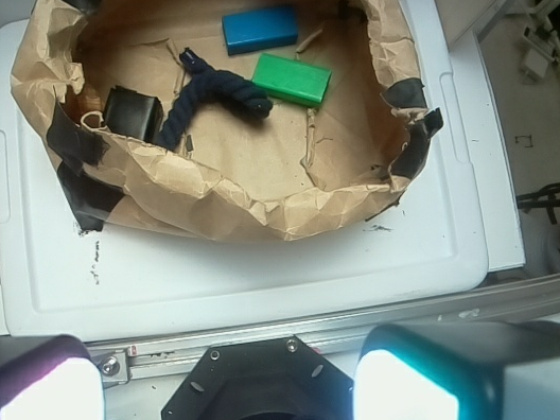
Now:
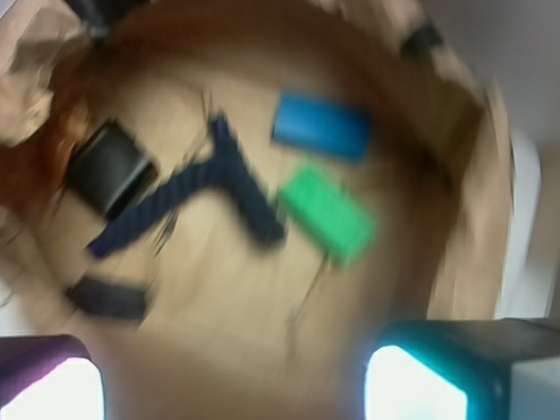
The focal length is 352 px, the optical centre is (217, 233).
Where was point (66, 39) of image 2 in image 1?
[74, 25]
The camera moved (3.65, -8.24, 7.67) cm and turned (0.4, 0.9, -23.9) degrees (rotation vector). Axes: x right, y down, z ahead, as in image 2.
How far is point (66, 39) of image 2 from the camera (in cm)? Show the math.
In image 1: (74, 25)
Lens distortion: too large to triangulate
Depth by eye ~ 16.7 cm
